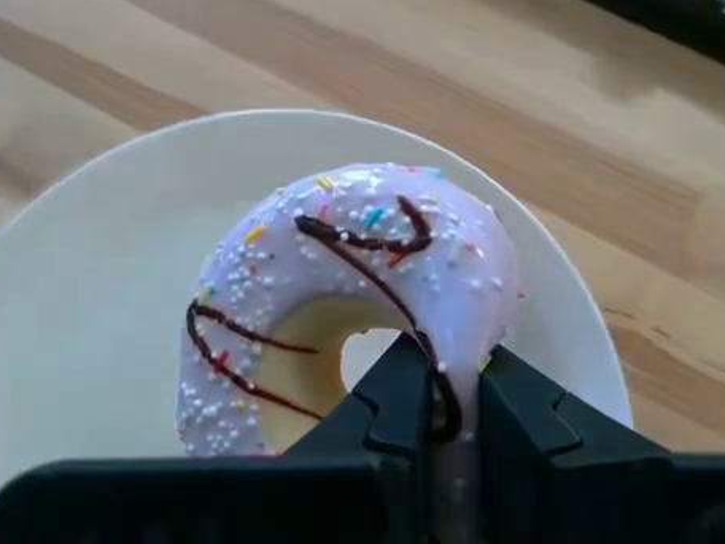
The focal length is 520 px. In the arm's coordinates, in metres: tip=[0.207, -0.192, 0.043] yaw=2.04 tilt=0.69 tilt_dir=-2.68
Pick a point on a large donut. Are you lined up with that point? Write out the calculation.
Large donut: pixel (356, 290)
Going straight down, the gripper lands at: (446, 347)
Offset right in the image ≈ -0.017 m
Offset up in the image ≈ 0.008 m
Image right, in the arm's axes = (cos(yaw), sin(yaw)) = (cos(2.04), sin(2.04)) = (-0.452, 0.892)
Image up, in the arm's axes = (-sin(yaw), cos(yaw)) = (-0.892, -0.452)
Move = offset right × image right + offset up × image up = -0.017 × (-0.452, 0.892) + 0.008 × (-0.892, -0.452) = (0.001, -0.019) m
New position = tip + move = (0.207, -0.192) + (0.001, -0.019) = (0.208, -0.211) m
Distance to move = √(0.001² + (-0.019)²) = 0.019 m
Lined up (within 0.02 m)? 0.019 < 0.02, so yes
